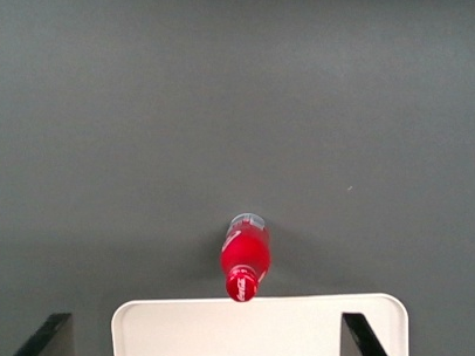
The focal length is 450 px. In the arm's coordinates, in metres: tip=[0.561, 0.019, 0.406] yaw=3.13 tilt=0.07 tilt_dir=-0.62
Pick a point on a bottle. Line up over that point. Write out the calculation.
Bottle: at (245, 253)
Spot straight below the gripper: (243, 179)
Offset right in the picture ≈ 0.006 m
Offset up in the picture ≈ -0.053 m
Picture right, in the arm's axes = (cos(yaw), sin(yaw)) = (cos(3.13), sin(3.13)) = (-1.000, 0.012)
Picture up, in the arm's axes = (-sin(yaw), cos(yaw)) = (-0.012, -1.000)
Move = offset right * picture right + offset up * picture up = 0.006 * (-1.000, 0.012) + (-0.053) * (-0.012, -1.000) = (-0.005, 0.053) m
Target = tip + move = (0.561, 0.019) + (-0.005, 0.053) = (0.556, 0.072) m
Distance to move = sqrt((-0.005)^2 + 0.053^2) = 0.053 m
Lined up to begin with (within 0.02 m)? 0.053 >= 0.02, so no
